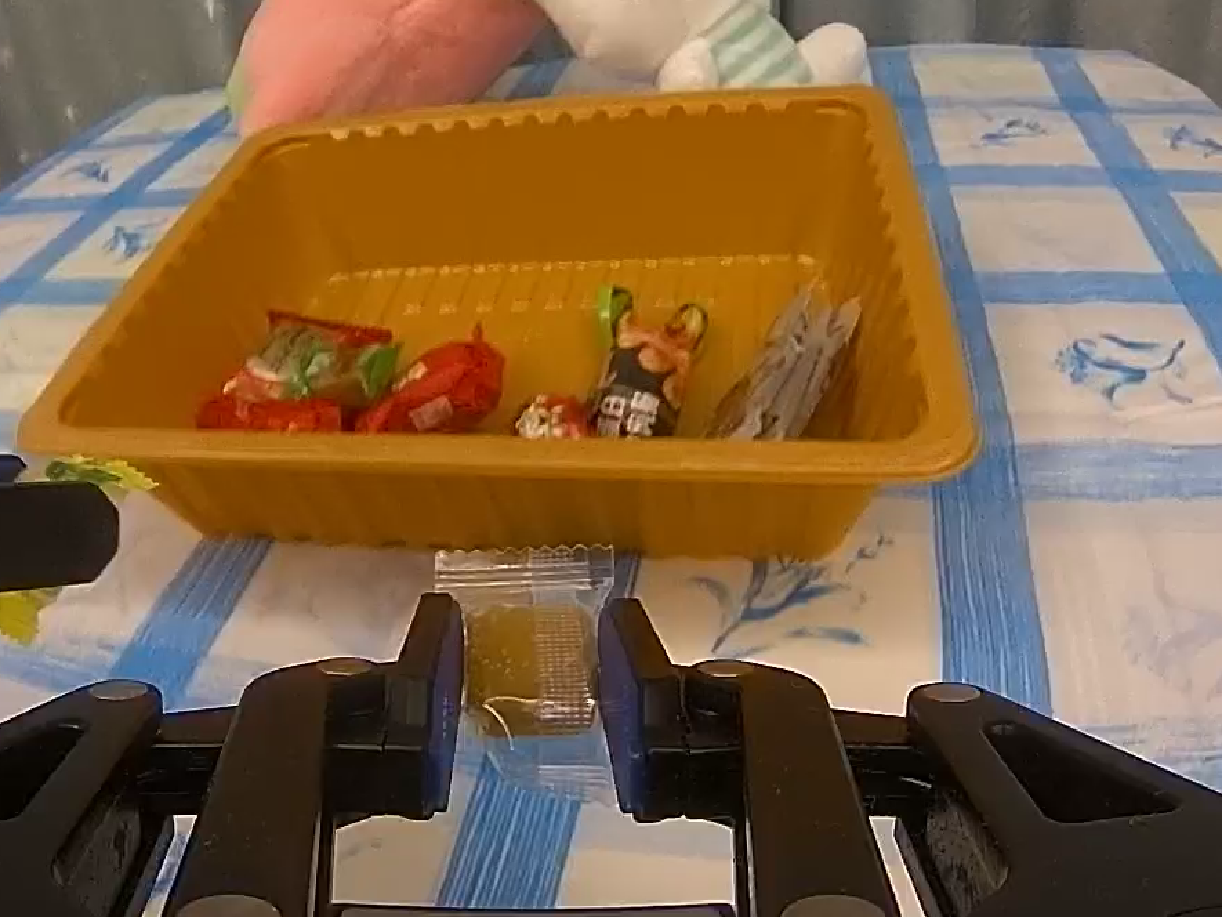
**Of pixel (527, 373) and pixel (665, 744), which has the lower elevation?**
Pixel (527, 373).

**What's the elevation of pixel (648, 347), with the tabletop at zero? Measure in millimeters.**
~28mm.

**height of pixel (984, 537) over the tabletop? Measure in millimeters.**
~0mm.

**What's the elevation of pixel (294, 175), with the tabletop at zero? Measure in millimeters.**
~54mm.

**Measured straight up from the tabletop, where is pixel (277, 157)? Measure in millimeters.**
~63mm.

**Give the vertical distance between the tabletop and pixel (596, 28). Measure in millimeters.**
~83mm.

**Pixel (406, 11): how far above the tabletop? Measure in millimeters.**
~88mm.

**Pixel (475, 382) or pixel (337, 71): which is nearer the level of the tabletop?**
Pixel (475, 382).

